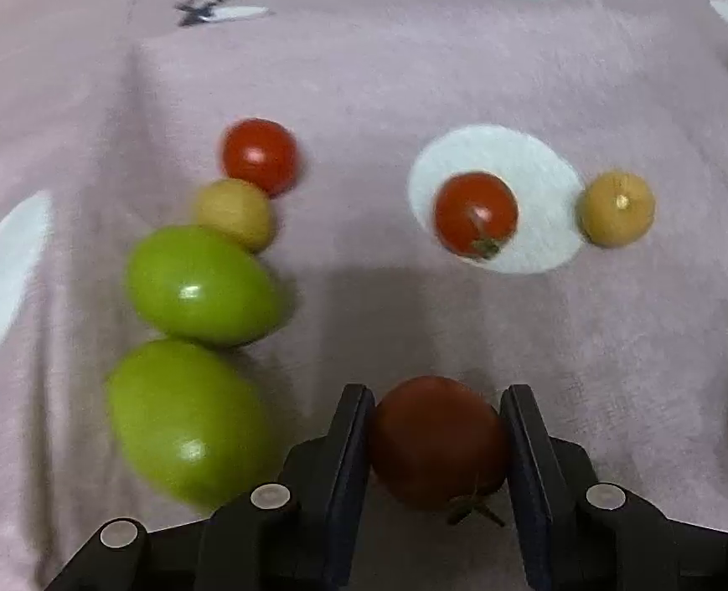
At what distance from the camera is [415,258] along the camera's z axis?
17.0cm

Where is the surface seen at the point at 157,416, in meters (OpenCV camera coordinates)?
(-0.048, 0.028, 0.110)

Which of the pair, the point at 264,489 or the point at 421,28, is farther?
the point at 421,28

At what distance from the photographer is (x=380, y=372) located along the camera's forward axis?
0.485ft

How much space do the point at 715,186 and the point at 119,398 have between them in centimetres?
21.6

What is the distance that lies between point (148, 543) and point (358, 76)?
0.622 ft

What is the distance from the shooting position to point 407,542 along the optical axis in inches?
4.75

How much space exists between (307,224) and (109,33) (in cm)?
21.2

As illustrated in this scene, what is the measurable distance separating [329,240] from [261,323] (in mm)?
44

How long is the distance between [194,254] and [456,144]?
0.11m

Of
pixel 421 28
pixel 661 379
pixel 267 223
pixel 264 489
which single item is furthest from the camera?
pixel 421 28

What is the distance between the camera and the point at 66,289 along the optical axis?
0.13 m

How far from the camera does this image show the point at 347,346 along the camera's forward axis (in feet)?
0.50

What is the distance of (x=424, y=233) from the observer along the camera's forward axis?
17.6cm

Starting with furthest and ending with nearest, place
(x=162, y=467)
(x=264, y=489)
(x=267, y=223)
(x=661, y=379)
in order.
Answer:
(x=267, y=223)
(x=661, y=379)
(x=162, y=467)
(x=264, y=489)

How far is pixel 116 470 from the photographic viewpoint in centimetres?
12.2

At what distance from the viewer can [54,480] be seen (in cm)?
10.7

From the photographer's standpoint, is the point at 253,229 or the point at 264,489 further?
the point at 253,229

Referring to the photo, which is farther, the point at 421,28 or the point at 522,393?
the point at 421,28

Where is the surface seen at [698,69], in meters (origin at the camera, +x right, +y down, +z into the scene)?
(0.157, -0.108, 0.191)

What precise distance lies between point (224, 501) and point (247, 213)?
0.286 ft

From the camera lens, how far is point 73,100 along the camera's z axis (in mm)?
190

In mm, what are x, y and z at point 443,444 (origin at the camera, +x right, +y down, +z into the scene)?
(16, 30, 101)
